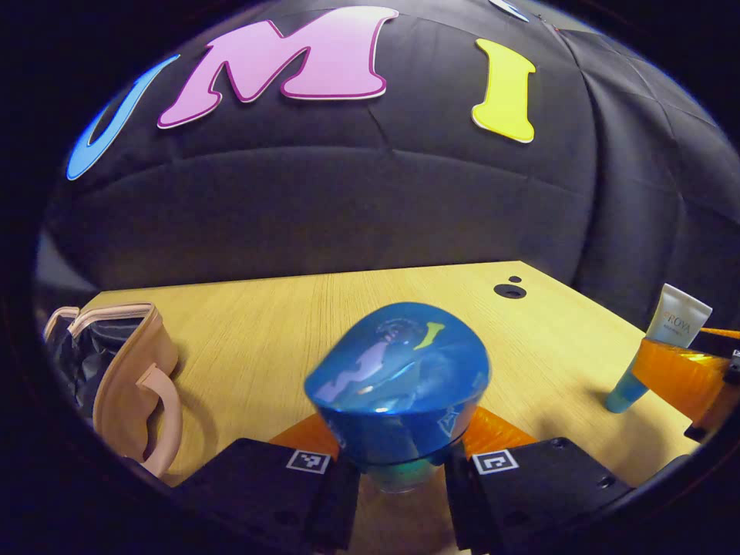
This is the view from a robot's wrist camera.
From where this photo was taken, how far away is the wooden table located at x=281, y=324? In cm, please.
around 28.7cm

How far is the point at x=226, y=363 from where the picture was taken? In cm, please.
around 22.5cm

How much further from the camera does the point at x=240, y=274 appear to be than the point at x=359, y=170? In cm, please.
around 6.5cm

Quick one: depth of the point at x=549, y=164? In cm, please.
around 33.3cm

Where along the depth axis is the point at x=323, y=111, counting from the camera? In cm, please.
around 25.1cm

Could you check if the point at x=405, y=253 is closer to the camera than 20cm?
no

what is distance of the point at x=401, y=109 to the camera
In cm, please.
around 26.5cm

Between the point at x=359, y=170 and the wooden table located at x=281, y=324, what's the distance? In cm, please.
around 24.8cm

